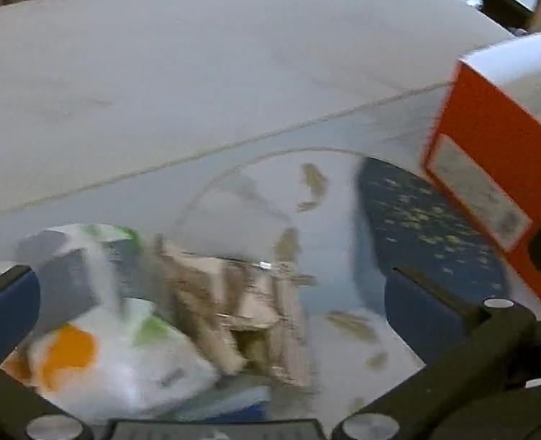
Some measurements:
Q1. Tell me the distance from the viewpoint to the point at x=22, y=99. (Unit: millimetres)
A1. 429 mm

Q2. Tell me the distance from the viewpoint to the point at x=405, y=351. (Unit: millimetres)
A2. 332 mm

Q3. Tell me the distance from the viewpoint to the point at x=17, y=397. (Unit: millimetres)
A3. 67 mm

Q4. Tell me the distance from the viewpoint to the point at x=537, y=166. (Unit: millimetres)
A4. 337 mm

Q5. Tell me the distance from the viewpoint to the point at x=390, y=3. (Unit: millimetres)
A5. 643 mm

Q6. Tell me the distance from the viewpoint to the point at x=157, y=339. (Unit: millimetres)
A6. 254 mm

